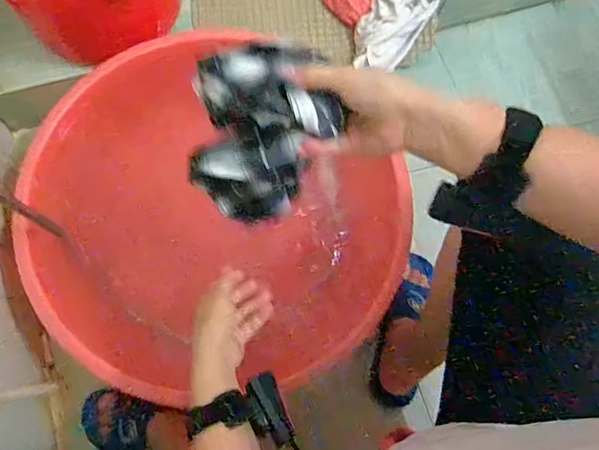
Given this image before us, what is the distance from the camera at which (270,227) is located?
0.696 metres

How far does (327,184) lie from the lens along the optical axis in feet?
2.295

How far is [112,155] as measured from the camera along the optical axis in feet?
2.304

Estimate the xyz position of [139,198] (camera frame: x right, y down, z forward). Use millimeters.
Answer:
(-243, -41, 708)

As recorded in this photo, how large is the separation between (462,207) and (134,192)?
490mm

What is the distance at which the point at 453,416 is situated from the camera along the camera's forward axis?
0.568 metres

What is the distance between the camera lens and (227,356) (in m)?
0.493

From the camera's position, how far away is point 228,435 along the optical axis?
43.6cm

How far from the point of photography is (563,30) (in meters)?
1.038

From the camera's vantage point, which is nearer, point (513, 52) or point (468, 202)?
point (468, 202)

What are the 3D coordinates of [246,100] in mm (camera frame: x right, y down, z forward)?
(-44, -102, 386)

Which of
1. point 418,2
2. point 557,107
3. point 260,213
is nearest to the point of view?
point 260,213

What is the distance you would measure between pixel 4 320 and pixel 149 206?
0.893ft

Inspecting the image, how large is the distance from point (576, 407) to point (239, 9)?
794 millimetres

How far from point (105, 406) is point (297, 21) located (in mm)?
740

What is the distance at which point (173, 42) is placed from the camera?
2.349 feet

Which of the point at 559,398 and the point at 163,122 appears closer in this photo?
the point at 559,398

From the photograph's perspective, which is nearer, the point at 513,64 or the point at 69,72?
the point at 69,72

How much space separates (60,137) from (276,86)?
466 millimetres

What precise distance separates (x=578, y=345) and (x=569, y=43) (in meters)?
0.762

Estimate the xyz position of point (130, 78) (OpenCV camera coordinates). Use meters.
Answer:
(-0.258, -0.225, 0.709)

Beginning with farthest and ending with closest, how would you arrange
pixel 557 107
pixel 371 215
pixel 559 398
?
pixel 557 107 > pixel 371 215 > pixel 559 398

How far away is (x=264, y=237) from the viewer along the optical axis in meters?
0.694
